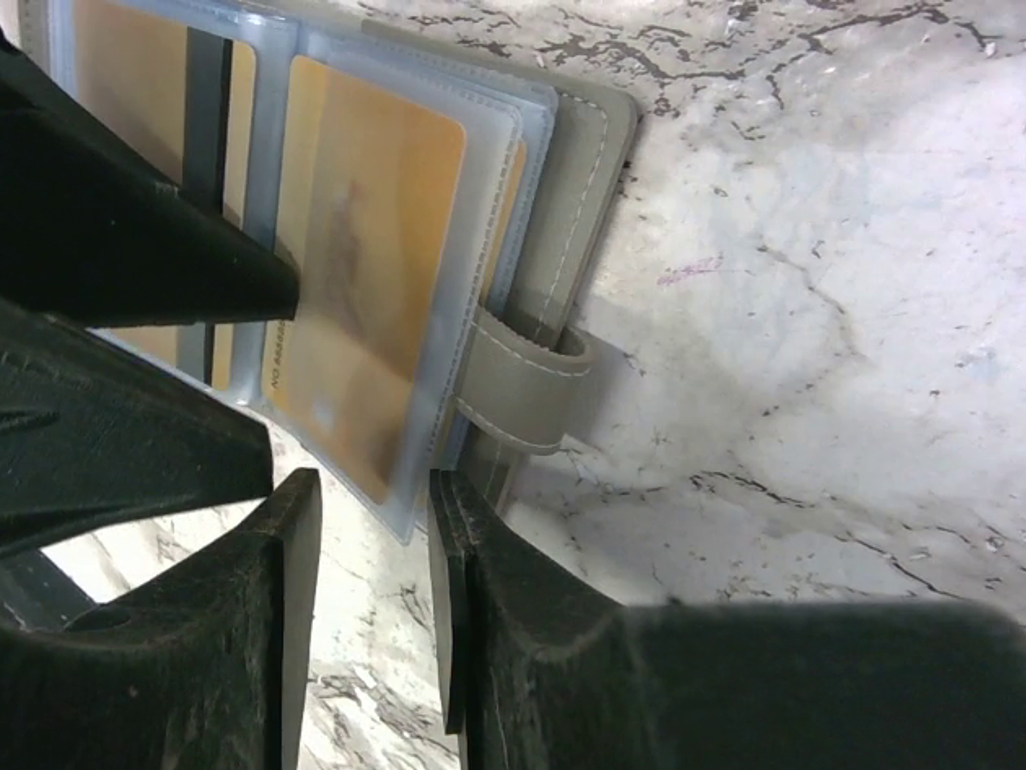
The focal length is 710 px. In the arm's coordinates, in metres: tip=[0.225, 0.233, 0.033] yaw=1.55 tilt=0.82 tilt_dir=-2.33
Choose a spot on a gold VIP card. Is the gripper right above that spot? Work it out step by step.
Gold VIP card: at (372, 147)
Spot straight below the gripper: (398, 469)
Gap right in the picture ~ -0.006 m
Gap up in the picture ~ 0.067 m
Picture right, in the arm's axes = (cos(yaw), sin(yaw)) = (cos(1.55), sin(1.55)) = (0.021, 1.000)
Picture up, in the arm's axes = (-sin(yaw), cos(yaw)) = (-1.000, 0.021)
Move = gap right * picture right + gap up * picture up = -0.006 * (0.021, 1.000) + 0.067 * (-1.000, 0.021) = (-0.067, -0.005) m
Goal = tip + move = (0.225, 0.233) + (-0.067, -0.005) = (0.158, 0.228) m
Length of the move = sqrt((-0.067)**2 + (-0.005)**2) = 0.067 m
Lined up (within 0.02 m)? 0.067 >= 0.02, so no
